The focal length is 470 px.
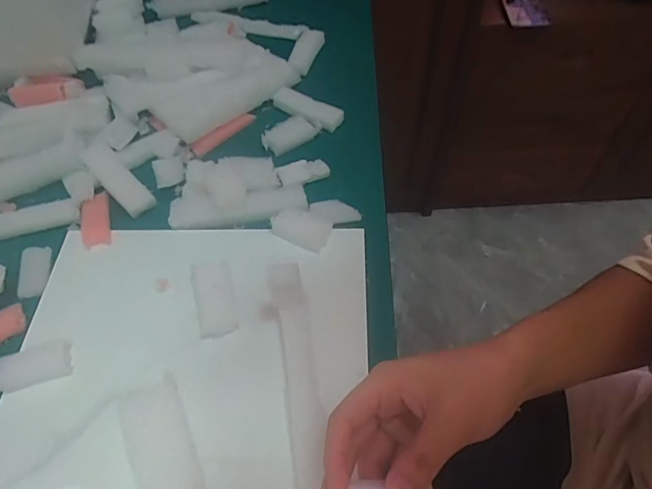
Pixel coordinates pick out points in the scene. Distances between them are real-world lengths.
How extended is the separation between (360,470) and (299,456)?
6.7cm

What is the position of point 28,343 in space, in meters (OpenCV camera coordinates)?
(-0.255, 0.085, 0.389)

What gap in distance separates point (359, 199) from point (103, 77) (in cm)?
35.1

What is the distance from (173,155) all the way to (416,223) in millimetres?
985

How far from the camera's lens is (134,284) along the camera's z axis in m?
0.43

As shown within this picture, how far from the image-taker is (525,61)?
101.1cm

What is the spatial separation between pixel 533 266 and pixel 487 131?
384mm

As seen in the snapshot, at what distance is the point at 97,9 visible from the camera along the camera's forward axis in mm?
626

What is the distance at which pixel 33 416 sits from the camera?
14.18 inches

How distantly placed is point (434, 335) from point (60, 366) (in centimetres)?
95.1

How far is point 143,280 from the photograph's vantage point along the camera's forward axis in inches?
16.98

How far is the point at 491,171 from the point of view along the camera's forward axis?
4.395 feet

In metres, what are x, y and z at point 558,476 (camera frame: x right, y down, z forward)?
(0.225, 0.225, 0.469)

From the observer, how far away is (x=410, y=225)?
138.8cm

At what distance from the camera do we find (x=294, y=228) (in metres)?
0.45

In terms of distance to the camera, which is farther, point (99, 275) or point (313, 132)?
point (313, 132)

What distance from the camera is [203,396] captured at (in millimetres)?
367

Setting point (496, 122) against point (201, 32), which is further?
point (496, 122)

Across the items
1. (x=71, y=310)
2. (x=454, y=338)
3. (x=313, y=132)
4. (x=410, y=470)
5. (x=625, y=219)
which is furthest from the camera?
(x=625, y=219)

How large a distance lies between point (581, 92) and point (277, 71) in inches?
33.27

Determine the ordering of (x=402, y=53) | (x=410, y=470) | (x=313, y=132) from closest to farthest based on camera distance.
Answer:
(x=410, y=470), (x=313, y=132), (x=402, y=53)

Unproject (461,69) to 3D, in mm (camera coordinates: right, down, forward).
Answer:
(288, -373, 1019)

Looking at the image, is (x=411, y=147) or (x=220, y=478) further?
(x=411, y=147)
